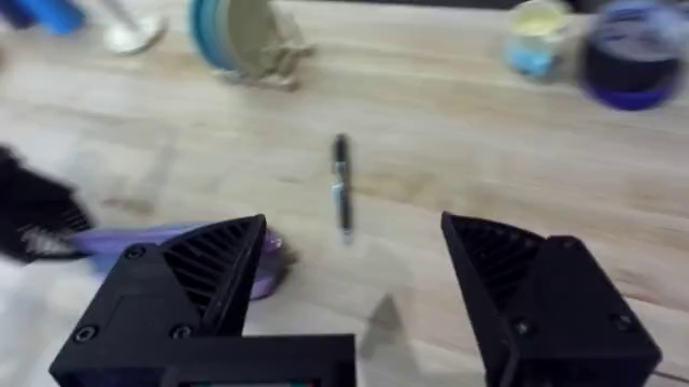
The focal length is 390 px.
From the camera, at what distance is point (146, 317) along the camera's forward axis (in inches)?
4.42

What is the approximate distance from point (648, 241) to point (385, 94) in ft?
1.083

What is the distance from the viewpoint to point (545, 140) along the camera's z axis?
0.448m

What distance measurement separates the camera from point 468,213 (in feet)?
1.401

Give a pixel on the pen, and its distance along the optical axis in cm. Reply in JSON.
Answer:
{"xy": [341, 183], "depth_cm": 46.7}

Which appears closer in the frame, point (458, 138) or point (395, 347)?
point (395, 347)

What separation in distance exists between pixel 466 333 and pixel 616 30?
36.5 cm

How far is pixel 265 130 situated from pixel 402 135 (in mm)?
186

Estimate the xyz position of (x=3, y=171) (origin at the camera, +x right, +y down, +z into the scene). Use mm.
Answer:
(-331, -16, 376)

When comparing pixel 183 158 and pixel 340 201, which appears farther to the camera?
pixel 183 158

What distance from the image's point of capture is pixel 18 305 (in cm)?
49.5

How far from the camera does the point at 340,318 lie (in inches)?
16.01

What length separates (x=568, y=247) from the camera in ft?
0.446

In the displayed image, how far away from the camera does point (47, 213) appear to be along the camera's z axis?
1.305 ft

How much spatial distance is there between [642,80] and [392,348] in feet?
1.236

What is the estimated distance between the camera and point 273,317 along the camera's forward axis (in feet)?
1.384

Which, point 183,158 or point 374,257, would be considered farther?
point 183,158

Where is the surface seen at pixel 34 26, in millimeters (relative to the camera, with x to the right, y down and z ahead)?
(-606, -312, 758)
